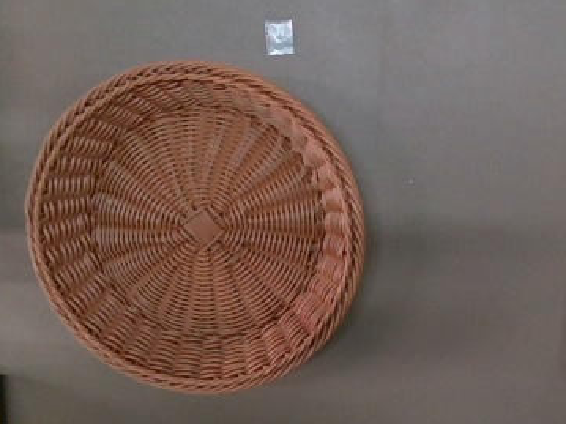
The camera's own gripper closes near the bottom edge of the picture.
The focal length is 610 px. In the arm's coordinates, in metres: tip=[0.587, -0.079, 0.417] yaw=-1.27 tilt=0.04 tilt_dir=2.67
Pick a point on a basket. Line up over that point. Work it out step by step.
Basket: pixel (196, 205)
Going straight down, the gripper lands at: (350, 201)
Gap right in the picture ≈ -0.145 m
Gap up in the picture ≈ -0.009 m
Picture right, in the arm's axes = (cos(yaw), sin(yaw)) = (cos(-1.27), sin(-1.27)) = (0.296, -0.955)
Picture up, in the arm's axes = (-sin(yaw), cos(yaw)) = (0.955, 0.296)
Move = gap right × picture right + gap up × picture up = -0.145 × (0.296, -0.955) + (-0.009) × (0.955, 0.296) = (-0.052, 0.136) m
Goal = tip + move = (0.587, -0.079) + (-0.052, 0.136) = (0.535, 0.057) m
Length of the move = √((-0.052)² + 0.136²) = 0.146 m
Lined up to begin with (within 0.02 m)? 0.146 ≥ 0.02, so no
